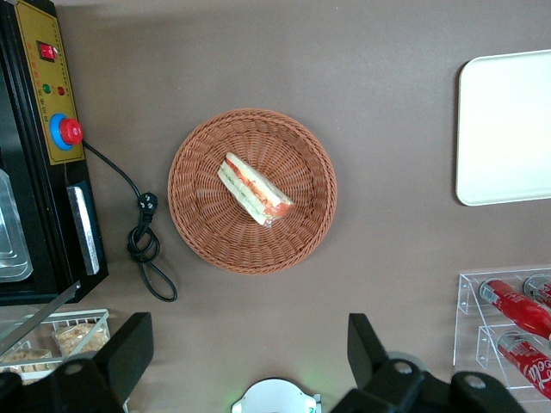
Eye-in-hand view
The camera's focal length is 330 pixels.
width across the basket: 11 inches
depth order the basket vs the sandwich - farther: the basket
the sandwich at (253, 189) to the basket at (200, 224) straight line: 6 inches
